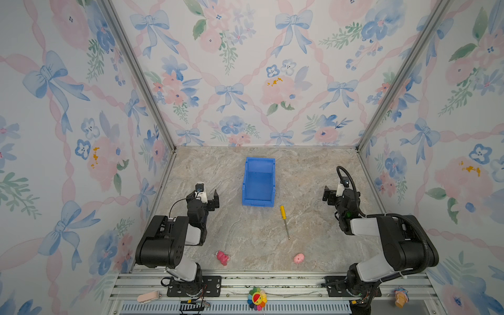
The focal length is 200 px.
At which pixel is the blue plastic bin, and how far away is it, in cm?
(259, 182), 107.2 cm
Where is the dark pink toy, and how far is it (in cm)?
(224, 258), 79.0 cm
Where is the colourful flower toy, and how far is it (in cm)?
(256, 293), 72.8 cm
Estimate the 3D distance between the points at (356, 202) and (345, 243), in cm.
27.2
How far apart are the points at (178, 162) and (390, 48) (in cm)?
116.8
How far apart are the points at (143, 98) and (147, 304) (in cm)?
88.5
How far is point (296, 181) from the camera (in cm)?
106.7
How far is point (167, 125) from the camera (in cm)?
113.0
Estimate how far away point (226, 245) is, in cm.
85.6
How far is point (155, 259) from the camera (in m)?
0.451
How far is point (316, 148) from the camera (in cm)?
122.8
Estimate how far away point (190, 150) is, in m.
1.221
